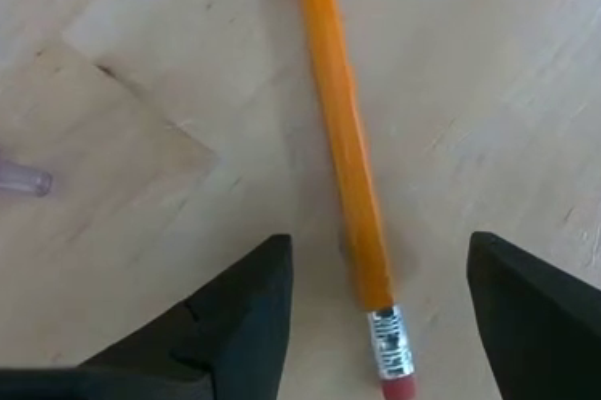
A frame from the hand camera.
Q1. What translation of the gripper, in its own frame, lands the fingertips on the orange pencil seen at x=333, y=69?
A1. 13 mm left, 36 mm up, 22 mm forward

